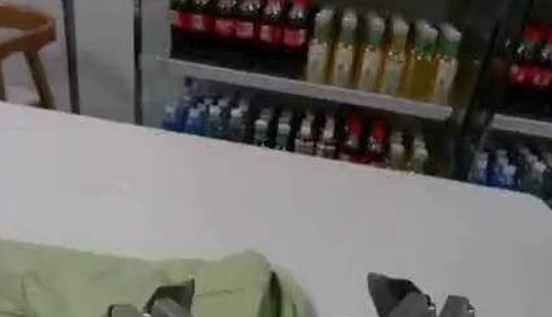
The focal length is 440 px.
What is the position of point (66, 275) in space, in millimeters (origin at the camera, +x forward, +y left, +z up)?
(343, 170, -94)

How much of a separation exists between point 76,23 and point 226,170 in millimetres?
1769

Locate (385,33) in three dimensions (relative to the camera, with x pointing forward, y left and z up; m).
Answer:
(1.274, -0.313, 0.353)

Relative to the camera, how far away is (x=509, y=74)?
1155mm

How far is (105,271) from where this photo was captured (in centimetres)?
35.2

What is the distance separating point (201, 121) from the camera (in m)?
1.43

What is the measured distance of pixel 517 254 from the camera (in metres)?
0.46

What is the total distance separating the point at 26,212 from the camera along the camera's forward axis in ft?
1.36

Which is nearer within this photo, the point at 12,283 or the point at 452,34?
the point at 12,283

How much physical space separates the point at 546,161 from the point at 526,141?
0.406ft

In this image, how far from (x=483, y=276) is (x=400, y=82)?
3.149ft

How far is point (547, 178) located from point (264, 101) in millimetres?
940

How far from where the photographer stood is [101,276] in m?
0.35

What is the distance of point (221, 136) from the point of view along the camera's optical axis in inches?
56.25

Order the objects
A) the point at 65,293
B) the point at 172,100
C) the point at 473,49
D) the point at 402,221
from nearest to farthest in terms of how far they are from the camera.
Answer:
the point at 65,293 < the point at 402,221 < the point at 473,49 < the point at 172,100

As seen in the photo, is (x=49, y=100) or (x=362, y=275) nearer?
(x=362, y=275)

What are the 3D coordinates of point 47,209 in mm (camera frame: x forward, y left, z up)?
(425, 226, -51)

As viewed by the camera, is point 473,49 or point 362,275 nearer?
point 362,275

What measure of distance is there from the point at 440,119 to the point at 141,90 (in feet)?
2.94

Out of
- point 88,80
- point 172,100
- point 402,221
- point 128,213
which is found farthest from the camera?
point 88,80

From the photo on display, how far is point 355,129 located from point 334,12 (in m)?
0.36

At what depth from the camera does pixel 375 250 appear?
0.43m

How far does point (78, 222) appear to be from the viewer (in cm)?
41.0
